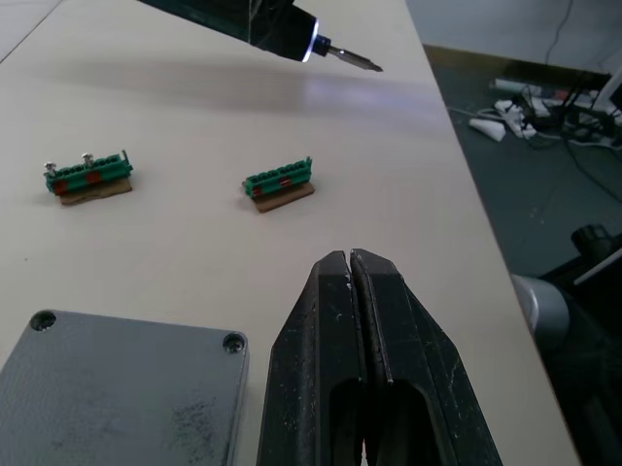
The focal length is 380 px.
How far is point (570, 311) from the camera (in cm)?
34.8
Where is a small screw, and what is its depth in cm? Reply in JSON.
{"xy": [51, 167], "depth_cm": 22.9}
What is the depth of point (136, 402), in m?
0.12
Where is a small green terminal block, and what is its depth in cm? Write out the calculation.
Location: (294, 174)
Edge pixels: (245, 189), (310, 168)
Apparent size = sqrt((310 - 245)**2 + (189 - 168)**2) = 68 px
Real size ~ 4.7 cm
Depth = focal length * real size / apparent size = 380 * 4.7 / 68 = 26.3 cm
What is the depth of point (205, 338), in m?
0.13
